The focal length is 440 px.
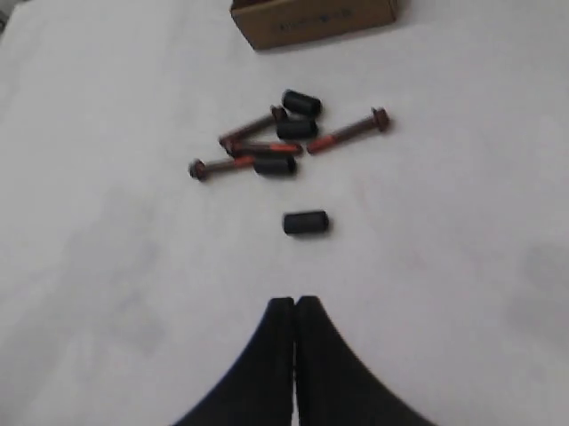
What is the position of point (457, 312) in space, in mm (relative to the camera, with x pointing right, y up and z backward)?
(105, -74, -275)

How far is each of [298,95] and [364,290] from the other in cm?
17.4

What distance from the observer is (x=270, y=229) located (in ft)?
1.174

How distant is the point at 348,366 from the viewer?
83mm

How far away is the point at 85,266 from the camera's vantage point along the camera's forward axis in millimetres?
435

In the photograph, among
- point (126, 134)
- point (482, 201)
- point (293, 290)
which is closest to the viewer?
point (482, 201)

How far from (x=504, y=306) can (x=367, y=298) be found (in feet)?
0.277

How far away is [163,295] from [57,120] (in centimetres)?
30.3

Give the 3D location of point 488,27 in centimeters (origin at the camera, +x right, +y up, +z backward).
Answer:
(15.5, 12.9, -34.2)

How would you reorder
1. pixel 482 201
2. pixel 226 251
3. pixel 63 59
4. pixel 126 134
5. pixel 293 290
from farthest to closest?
1. pixel 63 59
2. pixel 126 134
3. pixel 226 251
4. pixel 293 290
5. pixel 482 201

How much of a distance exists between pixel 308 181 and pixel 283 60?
0.135 meters

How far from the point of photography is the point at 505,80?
32.0 cm

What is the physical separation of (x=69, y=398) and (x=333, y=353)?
39.0 cm

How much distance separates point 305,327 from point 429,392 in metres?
0.207

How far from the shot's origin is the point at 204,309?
0.357 m

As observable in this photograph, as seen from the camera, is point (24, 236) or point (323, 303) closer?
point (323, 303)

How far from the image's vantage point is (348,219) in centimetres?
33.1

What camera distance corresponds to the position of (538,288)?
0.261m

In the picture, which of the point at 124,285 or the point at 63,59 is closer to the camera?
the point at 124,285

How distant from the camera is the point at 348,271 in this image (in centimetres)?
31.6

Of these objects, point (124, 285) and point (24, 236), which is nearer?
point (124, 285)

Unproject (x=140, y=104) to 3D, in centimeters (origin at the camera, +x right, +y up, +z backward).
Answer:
(-16.6, 10.0, -48.9)

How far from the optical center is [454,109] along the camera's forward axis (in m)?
0.327
